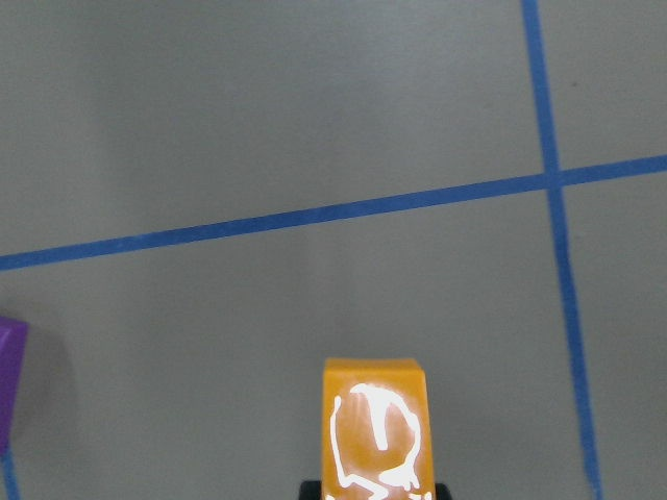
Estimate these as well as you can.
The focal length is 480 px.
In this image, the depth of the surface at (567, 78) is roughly 29.9 cm.
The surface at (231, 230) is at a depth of 31.6 cm.
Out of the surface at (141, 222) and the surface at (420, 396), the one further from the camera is the surface at (141, 222).
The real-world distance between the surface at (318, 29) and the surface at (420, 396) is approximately 24.6 cm.
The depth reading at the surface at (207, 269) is 31.9 cm.
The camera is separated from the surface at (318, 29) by 30.5 cm.
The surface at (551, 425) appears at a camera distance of 31.3 cm.
